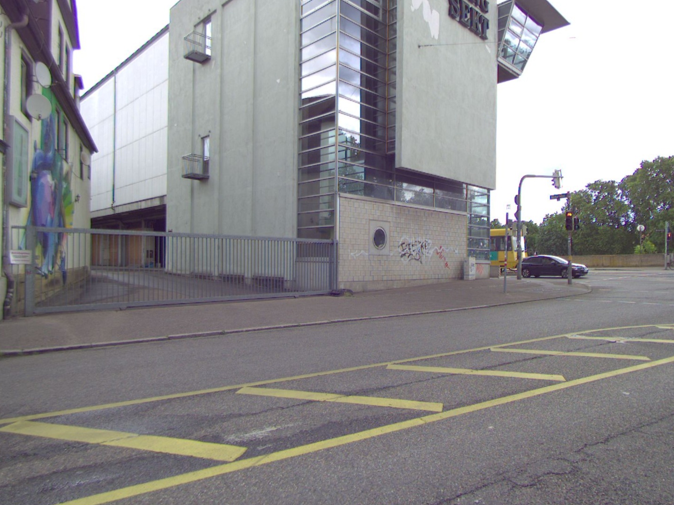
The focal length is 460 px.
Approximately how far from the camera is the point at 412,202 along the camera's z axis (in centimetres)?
2112

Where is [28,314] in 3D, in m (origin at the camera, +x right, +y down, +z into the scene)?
(-6.82, 1.33, 10.24)

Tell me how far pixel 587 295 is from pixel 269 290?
1099 cm

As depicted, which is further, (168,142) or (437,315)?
(168,142)

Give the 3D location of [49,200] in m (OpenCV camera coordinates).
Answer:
(-9.33, -1.63, 15.05)

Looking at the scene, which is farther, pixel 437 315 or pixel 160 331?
pixel 437 315

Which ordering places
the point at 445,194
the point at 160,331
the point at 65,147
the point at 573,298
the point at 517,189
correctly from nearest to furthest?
the point at 160,331 → the point at 573,298 → the point at 65,147 → the point at 445,194 → the point at 517,189

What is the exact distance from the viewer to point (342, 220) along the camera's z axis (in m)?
17.9

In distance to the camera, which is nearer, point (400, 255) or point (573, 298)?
point (573, 298)

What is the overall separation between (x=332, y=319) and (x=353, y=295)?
187 inches

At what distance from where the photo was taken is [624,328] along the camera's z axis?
8.64 m

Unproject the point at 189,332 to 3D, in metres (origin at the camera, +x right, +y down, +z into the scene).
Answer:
(-2.88, 1.50, 9.07)

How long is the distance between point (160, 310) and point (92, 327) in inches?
86.0

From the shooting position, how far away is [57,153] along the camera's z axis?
1653cm

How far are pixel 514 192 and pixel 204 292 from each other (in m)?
18.5

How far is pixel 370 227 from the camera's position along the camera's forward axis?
1902 centimetres

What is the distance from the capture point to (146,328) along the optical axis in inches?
359

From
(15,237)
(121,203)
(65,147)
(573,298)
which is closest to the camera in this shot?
(15,237)

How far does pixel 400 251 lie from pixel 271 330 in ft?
39.5

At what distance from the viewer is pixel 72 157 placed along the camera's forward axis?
19.5m

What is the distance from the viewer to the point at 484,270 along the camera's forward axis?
25626mm

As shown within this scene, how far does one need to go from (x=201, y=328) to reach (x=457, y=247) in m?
17.1

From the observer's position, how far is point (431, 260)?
22071 mm
